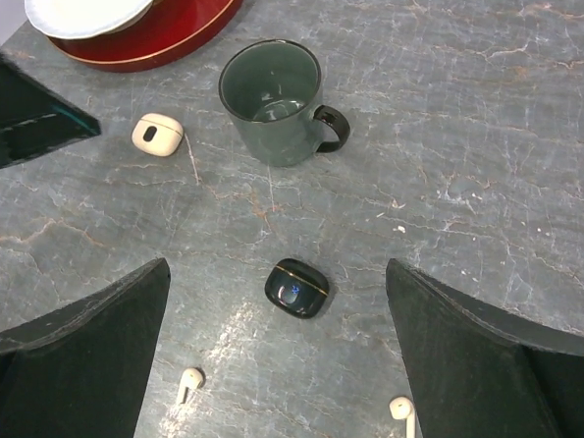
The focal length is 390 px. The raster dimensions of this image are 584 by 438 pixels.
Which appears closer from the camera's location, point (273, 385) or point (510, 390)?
point (510, 390)

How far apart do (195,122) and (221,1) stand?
180 millimetres

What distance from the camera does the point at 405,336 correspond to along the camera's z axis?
128 millimetres

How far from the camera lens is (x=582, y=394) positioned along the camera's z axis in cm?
5.5

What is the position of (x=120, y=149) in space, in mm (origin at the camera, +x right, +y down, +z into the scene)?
(-198, -80, 434)

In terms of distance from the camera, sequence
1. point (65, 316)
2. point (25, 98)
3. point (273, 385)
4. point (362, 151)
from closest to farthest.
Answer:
point (65, 316) → point (25, 98) → point (273, 385) → point (362, 151)

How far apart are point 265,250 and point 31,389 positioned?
30.1 centimetres

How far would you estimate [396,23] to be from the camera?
44.1 centimetres

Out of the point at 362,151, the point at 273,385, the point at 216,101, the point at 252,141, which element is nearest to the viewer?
the point at 273,385

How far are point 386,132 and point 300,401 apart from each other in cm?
26.7

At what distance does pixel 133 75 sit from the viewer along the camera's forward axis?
47.1 cm

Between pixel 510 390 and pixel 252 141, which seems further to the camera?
pixel 252 141

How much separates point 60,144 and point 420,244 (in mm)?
307

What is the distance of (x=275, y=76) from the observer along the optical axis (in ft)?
1.22

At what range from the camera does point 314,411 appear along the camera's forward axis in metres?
0.31

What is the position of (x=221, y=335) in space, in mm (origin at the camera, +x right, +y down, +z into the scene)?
(-64, 105, 345)

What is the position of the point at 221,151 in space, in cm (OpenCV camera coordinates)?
(-7.7, -7.3, 41.3)

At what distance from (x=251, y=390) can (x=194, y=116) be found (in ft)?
0.97

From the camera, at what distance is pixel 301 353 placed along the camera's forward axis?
0.33 m

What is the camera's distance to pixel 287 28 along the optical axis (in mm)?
461

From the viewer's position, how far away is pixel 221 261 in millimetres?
370

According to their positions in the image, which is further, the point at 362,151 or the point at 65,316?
the point at 362,151

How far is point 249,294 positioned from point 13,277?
260 mm
